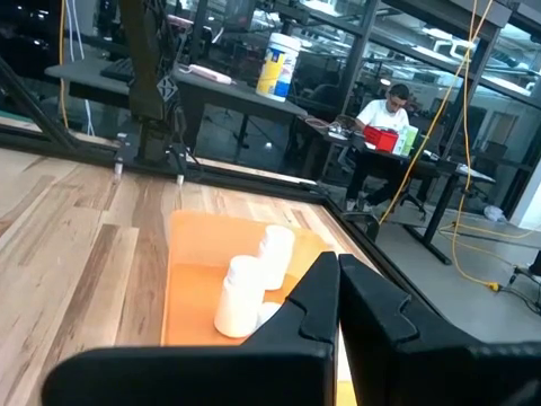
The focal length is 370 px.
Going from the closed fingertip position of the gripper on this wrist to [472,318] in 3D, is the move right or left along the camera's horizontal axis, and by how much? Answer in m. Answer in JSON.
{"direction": "right", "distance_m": 1.321}

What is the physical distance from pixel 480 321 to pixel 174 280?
247.3 centimetres

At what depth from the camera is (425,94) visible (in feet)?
11.777

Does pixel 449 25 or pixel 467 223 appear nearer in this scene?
pixel 449 25

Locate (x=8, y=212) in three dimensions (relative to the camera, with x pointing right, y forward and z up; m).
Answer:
(-0.312, 0.470, -0.012)

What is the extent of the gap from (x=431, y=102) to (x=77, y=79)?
339.9cm

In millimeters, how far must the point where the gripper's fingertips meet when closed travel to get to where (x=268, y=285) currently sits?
353

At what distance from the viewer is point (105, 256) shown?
1.428 feet

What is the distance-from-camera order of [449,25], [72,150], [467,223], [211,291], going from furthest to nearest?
1. [467,223]
2. [449,25]
3. [72,150]
4. [211,291]

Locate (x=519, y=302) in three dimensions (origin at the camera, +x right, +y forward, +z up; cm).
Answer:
(196.5, 268.9, -79.1)

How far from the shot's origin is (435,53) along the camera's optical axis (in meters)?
3.521

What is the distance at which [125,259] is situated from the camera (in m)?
0.438

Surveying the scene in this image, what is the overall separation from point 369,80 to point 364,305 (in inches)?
150.05

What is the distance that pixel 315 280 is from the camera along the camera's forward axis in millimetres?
84

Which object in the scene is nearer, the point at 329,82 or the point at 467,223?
the point at 329,82

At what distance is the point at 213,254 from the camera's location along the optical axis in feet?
1.526

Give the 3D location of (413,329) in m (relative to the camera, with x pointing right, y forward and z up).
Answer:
(0.024, 0.059, -0.021)

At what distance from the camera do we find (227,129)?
10.990 ft

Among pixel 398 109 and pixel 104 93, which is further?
pixel 398 109

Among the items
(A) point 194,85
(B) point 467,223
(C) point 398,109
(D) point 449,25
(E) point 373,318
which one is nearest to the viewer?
(E) point 373,318

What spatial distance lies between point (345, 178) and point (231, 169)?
8.879 ft

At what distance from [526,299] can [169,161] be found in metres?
3.170

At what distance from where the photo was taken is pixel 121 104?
1138 millimetres

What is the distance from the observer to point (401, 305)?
0.228 ft

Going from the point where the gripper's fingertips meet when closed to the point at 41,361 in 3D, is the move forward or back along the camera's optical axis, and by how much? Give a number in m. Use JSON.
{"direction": "forward", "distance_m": 0.182}

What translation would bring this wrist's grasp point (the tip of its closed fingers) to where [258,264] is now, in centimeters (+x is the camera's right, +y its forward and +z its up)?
(-3.2, 25.1, -4.1)

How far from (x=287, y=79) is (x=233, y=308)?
1.154 meters
